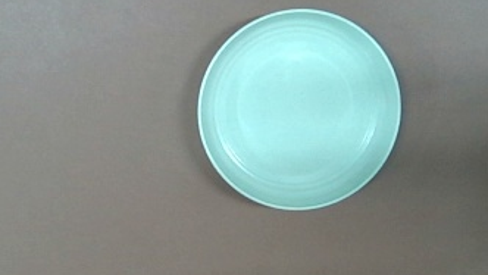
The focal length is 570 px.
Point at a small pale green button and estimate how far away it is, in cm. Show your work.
Pixel: (300, 93)
Edge pixels: (199, 109), (400, 109)
Apparent size = 400 - 199 = 201 px
Physical size: about 18.4 cm
Depth = focal length * physical size / apparent size = 570 * 18.4 / 201 = 52.2 cm
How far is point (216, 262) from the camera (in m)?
0.56
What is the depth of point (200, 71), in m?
0.54
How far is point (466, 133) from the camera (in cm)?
53.4
